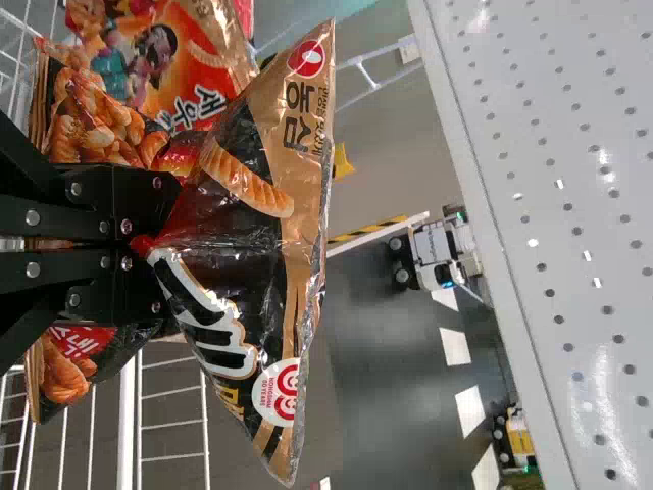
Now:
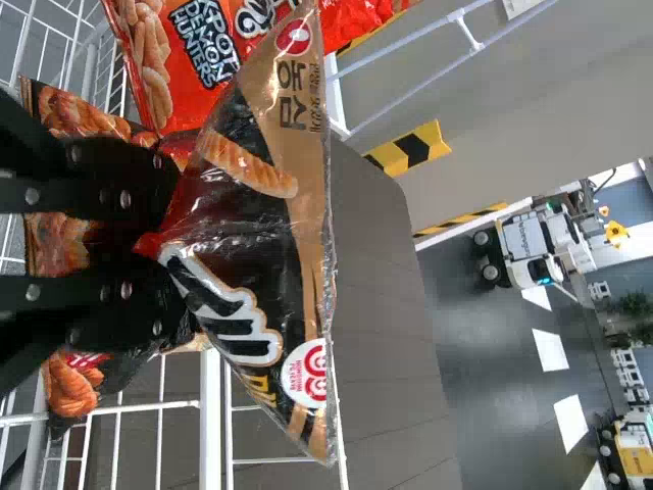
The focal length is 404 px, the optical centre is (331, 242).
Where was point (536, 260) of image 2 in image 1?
[441, 265]
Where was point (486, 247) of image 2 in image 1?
[399, 252]
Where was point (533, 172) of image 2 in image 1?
[425, 191]
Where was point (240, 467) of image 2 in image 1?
[148, 429]
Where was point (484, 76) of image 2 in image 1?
[382, 109]
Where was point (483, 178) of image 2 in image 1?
[384, 194]
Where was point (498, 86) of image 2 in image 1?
[393, 119]
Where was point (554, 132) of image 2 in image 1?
[439, 160]
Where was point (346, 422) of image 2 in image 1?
hidden
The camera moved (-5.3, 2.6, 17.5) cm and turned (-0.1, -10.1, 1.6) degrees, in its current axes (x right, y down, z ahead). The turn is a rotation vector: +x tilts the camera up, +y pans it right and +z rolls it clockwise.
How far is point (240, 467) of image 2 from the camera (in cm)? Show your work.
In image 1: (148, 429)
Lens distortion: small
Without the rotation = (148, 429) rotated by (0.1, 10.1, -1.6) degrees = (233, 421)
Shift in y = 421 - 467 = -46 px
Pixels from centre = 421 - 242 = 179 px
Depth = (focal length * move down - pixels from centre * move ahead) / shift = (404 * 2.6 - 179 * 17.5) / (-46) = (1050.4 - 3132.5) / (-46) = -2082.1 / (-46) = 45.3 cm
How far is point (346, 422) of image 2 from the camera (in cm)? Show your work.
In image 1: hidden, so can't triangulate
Depth ≈ 62.2 cm
